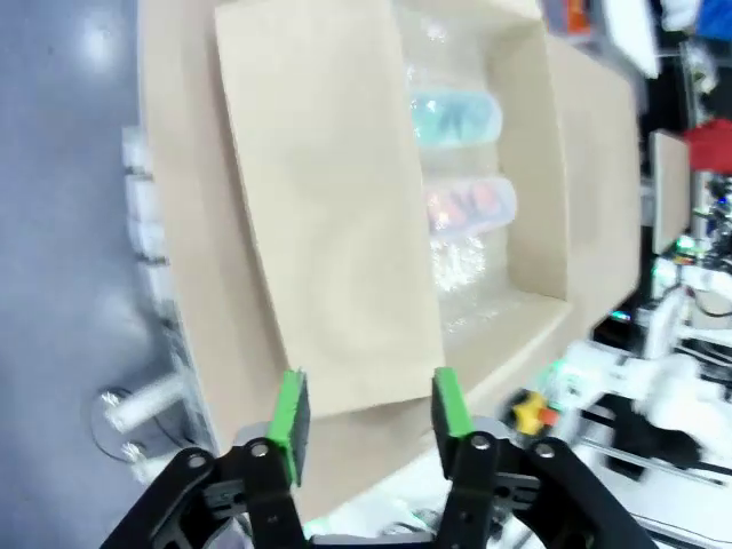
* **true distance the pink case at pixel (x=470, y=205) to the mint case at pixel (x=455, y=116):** 102 millimeters.
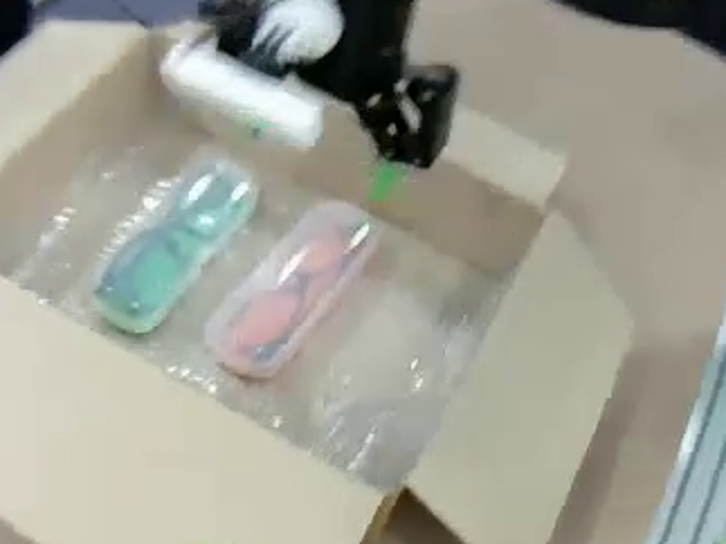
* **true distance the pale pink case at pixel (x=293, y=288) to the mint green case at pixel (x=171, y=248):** 99 millimeters.
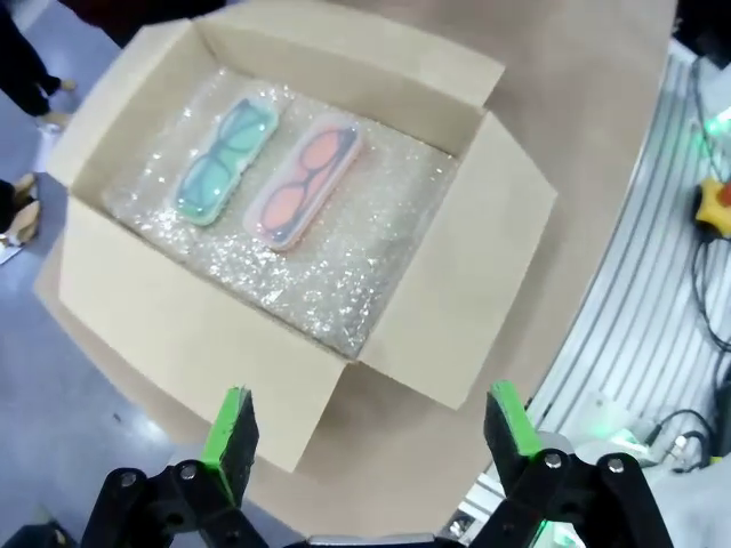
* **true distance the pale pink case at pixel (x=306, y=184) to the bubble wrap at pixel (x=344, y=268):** 105 millimeters.
